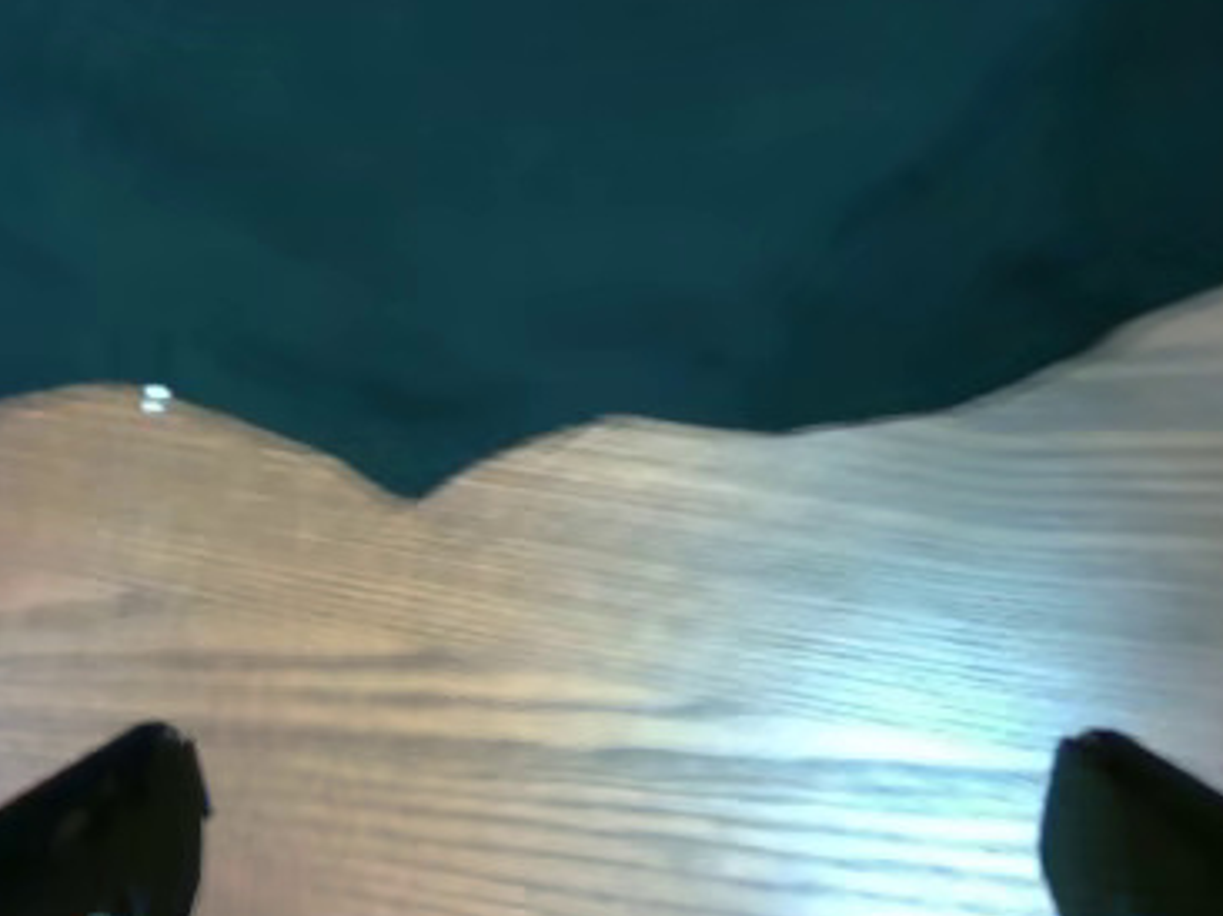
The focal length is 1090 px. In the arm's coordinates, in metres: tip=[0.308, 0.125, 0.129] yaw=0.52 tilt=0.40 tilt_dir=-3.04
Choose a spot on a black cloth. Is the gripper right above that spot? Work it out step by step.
Black cloth: pixel (449, 122)
Where the gripper would land: (872, 389)
Error right in the picture ~ -0.097 m
Error up in the picture ~ 0.051 m
Picture right, in the arm's axes = (cos(yaw), sin(yaw)) = (cos(0.52), sin(0.52)) = (0.868, 0.497)
Picture up, in the arm's axes = (-sin(yaw), cos(yaw)) = (-0.497, 0.868)
Move = error right * picture right + error up * picture up = -0.097 * (0.868, 0.497) + 0.051 * (-0.497, 0.868) = (-0.110, -0.004) m
Target = tip + move = (0.308, 0.125) + (-0.110, -0.004) = (0.198, 0.121) m
Distance to move = sqrt((-0.110)**2 + (-0.004)**2) = 0.110 m
Lined up (within 0.02 m)? 0.110 >= 0.02, so no
